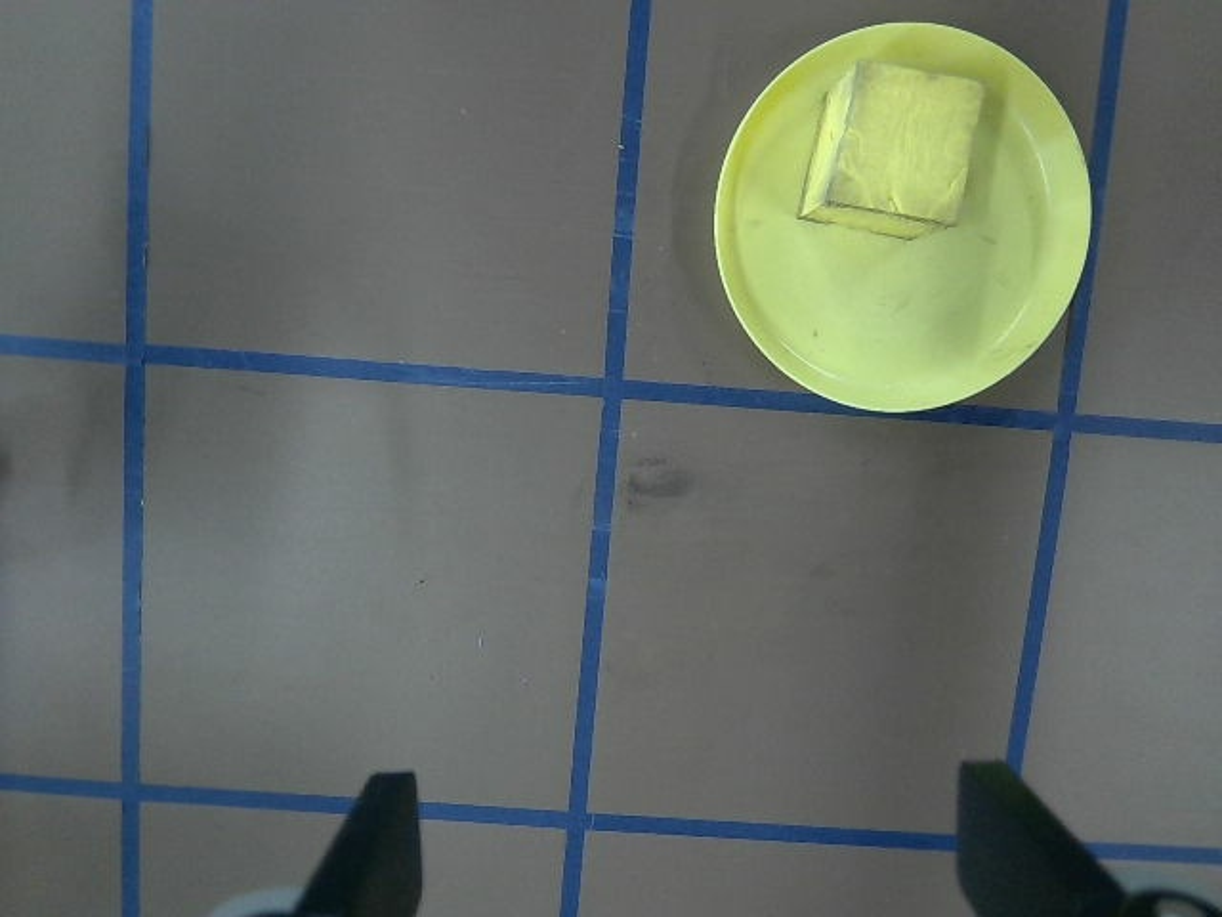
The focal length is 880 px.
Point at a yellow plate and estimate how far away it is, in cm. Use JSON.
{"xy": [881, 323], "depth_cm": 45.0}
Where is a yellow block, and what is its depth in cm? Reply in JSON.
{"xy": [892, 144], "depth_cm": 38.2}
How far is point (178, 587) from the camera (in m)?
0.465
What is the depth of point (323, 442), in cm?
45.6
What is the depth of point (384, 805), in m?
0.131
